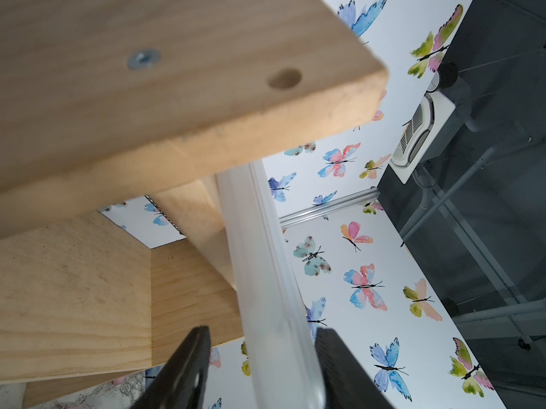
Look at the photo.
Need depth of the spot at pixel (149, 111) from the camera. Around 6 centimeters
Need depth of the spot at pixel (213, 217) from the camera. Around 8 centimeters
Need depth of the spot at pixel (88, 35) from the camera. Around 8 centimeters
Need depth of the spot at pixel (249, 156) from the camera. Around 6 centimeters
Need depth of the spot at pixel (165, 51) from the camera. Around 7 centimeters
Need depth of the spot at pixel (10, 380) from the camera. Around 18 centimeters
